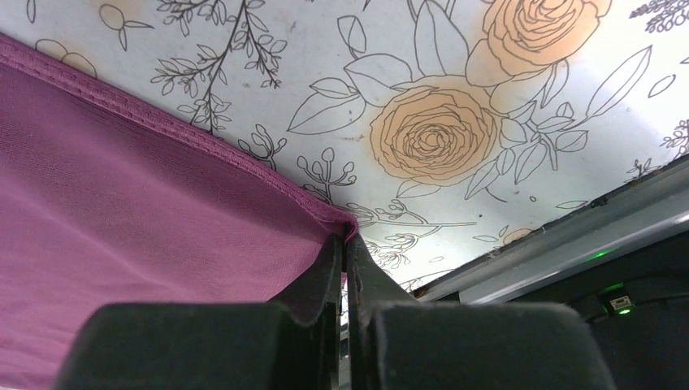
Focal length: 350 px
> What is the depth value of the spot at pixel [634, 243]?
14.1 cm
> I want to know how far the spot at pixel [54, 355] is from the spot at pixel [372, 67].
37.7 cm
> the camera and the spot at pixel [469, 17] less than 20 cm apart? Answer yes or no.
Yes
